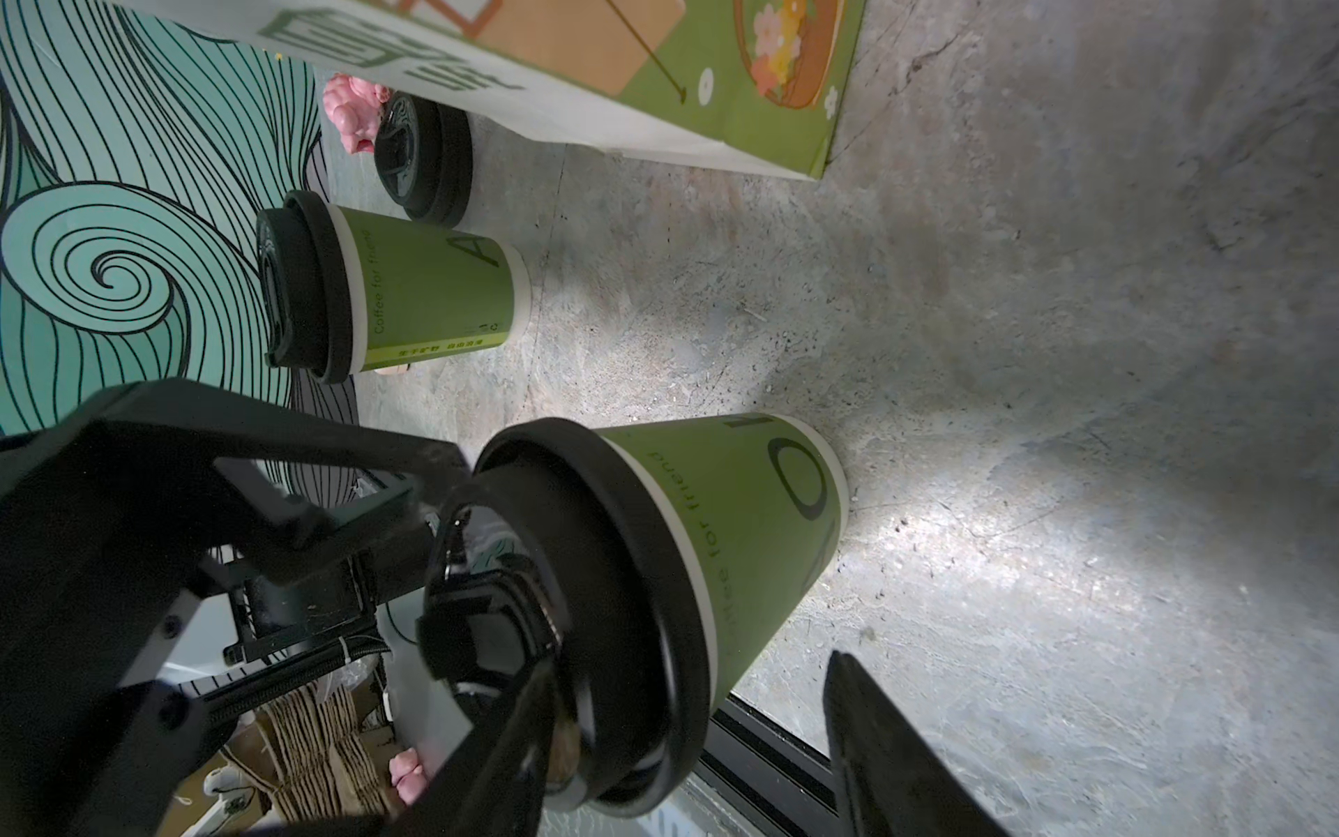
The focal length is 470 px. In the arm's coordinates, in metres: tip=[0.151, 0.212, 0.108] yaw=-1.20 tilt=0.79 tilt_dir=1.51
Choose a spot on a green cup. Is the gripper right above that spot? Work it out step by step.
Green cup: pixel (383, 291)
Where the gripper would land: (683, 680)
Gap right in the image ≈ -0.213 m
Gap up in the image ≈ 0.082 m
Image right, in the arm's axes = (cos(yaw), sin(yaw)) = (cos(-1.20), sin(-1.20)) = (0.362, -0.932)
Image up, in the arm's axes = (-sin(yaw), cos(yaw)) = (0.932, 0.362)
Move = gap right * image right + gap up * image up = -0.213 * (0.362, -0.932) + 0.082 * (0.932, 0.362) = (-0.001, 0.228) m
Goal = tip + move = (0.151, 0.212) + (-0.001, 0.228) = (0.150, 0.440) m
Distance to move = sqrt((-0.001)^2 + 0.228^2) = 0.228 m
Lined up (within 0.02 m)? 0.228 >= 0.02, so no
